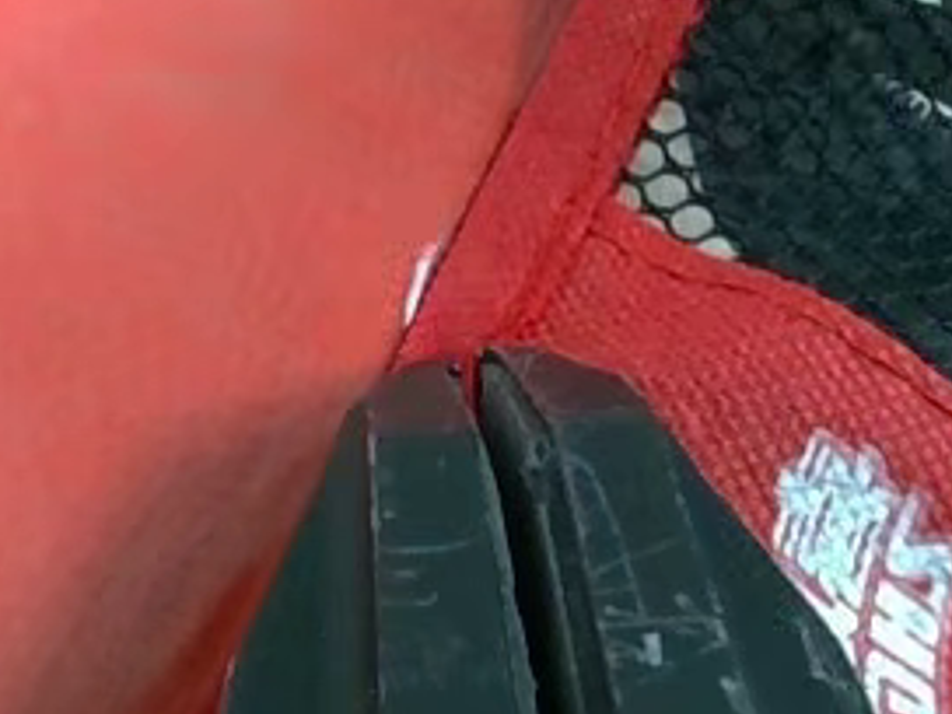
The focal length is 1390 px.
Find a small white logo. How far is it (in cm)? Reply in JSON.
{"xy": [859, 575], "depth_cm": 10.3}
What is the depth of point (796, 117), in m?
0.12
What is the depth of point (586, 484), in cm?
7.6
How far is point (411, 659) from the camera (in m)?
0.07
